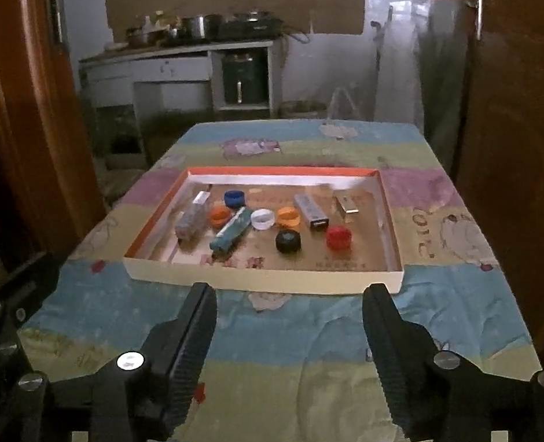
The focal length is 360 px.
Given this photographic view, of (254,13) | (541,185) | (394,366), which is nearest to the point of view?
(394,366)

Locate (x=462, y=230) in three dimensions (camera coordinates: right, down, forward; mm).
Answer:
(252, 16, 427)

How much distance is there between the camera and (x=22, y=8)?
0.282 meters

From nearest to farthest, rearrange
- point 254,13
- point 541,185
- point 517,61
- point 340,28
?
point 541,185 < point 517,61 < point 254,13 < point 340,28

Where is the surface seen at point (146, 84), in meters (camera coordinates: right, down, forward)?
(-0.772, -0.813, 1.966)

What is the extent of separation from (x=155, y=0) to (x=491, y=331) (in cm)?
256.1

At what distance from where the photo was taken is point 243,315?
13.40 inches

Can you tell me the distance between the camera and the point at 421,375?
0.071 meters

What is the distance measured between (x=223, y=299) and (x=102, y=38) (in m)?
2.612

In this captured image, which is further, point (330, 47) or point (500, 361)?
point (330, 47)

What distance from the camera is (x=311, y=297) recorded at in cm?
35.3

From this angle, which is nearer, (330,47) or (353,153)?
(353,153)

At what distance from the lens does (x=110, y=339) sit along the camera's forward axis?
314mm

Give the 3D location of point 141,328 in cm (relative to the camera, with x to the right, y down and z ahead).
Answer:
(-13.0, 10.8, 32.9)

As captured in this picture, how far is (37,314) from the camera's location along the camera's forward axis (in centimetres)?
33.4

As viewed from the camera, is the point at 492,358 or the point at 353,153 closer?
the point at 492,358

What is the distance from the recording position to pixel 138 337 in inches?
12.58

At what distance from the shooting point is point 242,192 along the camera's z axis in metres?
0.510

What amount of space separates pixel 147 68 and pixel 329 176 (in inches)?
66.08

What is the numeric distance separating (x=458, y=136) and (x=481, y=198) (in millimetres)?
395

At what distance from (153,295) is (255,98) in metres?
1.719

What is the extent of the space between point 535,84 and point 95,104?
224.7 centimetres

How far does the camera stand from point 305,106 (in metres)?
2.147
